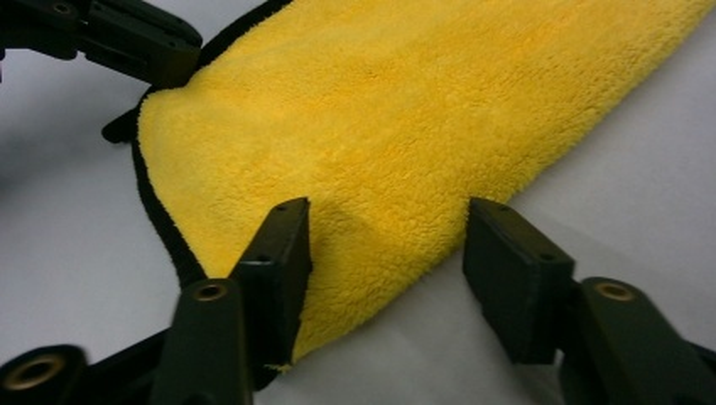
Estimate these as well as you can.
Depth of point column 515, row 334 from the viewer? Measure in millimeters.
approx. 71 mm
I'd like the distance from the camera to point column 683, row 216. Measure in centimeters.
approx. 10.1 cm
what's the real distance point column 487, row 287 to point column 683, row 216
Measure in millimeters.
approx. 66 mm
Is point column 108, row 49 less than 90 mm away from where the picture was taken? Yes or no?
no
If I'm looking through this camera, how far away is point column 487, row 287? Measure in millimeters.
approx. 80 mm
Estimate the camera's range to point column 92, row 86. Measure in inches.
approx. 8.9 in
